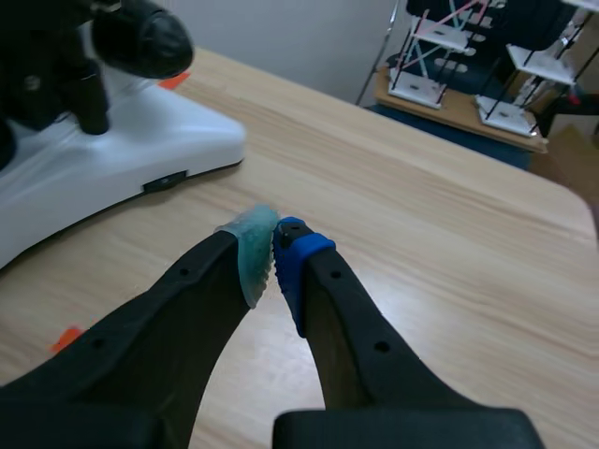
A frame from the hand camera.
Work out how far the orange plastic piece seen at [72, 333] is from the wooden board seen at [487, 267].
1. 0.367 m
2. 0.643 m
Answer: 1. 0.367 m
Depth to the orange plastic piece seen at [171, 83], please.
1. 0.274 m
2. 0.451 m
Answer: 2. 0.451 m
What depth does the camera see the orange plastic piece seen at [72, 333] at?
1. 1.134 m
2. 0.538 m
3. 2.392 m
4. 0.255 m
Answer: 4. 0.255 m
